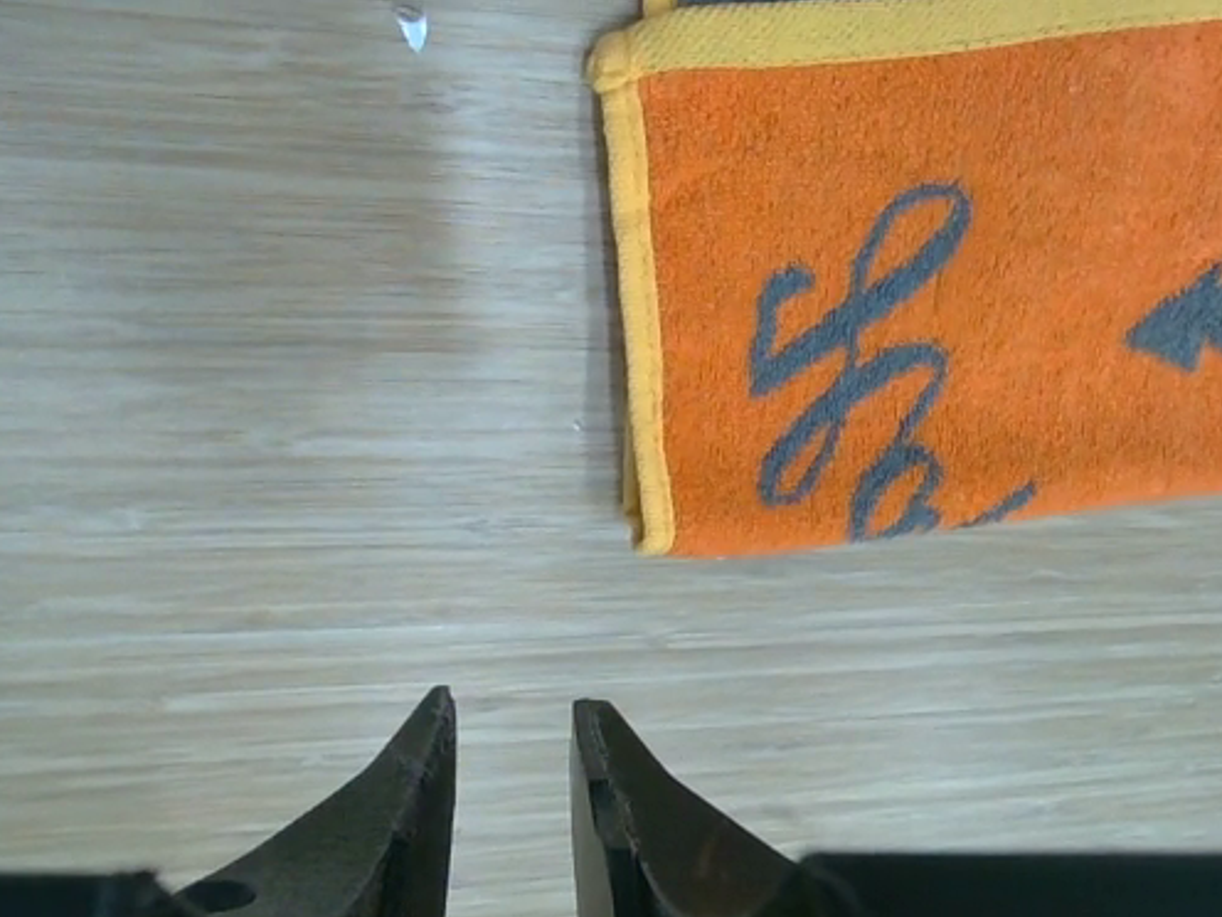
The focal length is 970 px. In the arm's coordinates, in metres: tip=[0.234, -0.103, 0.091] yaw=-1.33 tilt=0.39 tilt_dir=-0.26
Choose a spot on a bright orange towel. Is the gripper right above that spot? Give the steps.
Bright orange towel: pixel (974, 257)
Spot straight below the gripper: (452, 487)
Offset right in the image ≈ 0.114 m
Offset up in the image ≈ 0.048 m
Image right, in the arm's axes = (cos(yaw), sin(yaw)) = (cos(-1.33), sin(-1.33)) = (0.238, -0.971)
Image up, in the arm's axes = (-sin(yaw), cos(yaw)) = (0.971, 0.238)
Move = offset right × image right + offset up × image up = 0.114 × (0.238, -0.971) + 0.048 × (0.971, 0.238) = (0.074, -0.099) m
New position = tip + move = (0.234, -0.103) + (0.074, -0.099) = (0.308, -0.202) m
Distance to move = √(0.074² + (-0.099)²) = 0.124 m
Lined up (within 0.02 m)? 0.124 ≥ 0.02, so no
